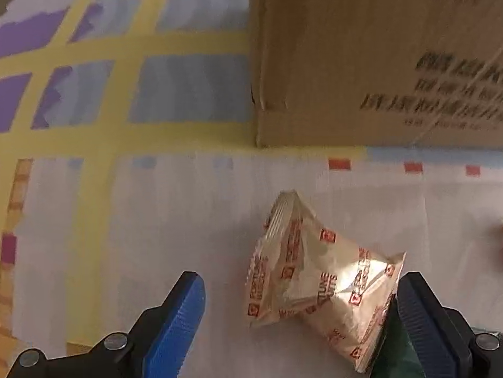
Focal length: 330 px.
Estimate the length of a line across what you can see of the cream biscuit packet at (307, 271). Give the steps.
Physical size ≈ 6.7 cm
Endpoints: (255, 247), (386, 309)
Size in the image = √((386 − 255)² + (309 − 247)²) = 145 px
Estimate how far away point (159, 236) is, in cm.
16.4
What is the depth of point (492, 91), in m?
0.141
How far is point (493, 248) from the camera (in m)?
0.188
